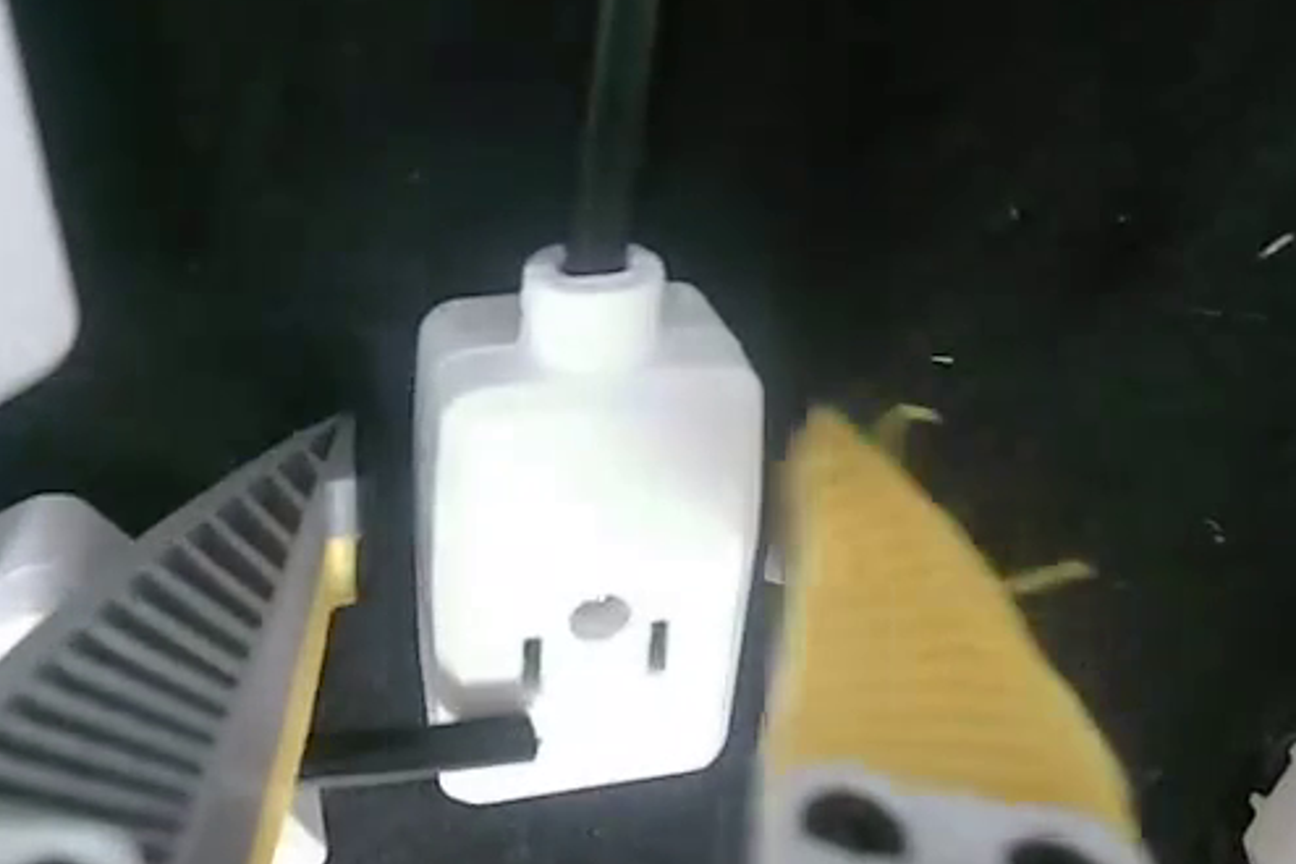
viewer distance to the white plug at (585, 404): 10.3 centimeters
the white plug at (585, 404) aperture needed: 3.1 centimeters
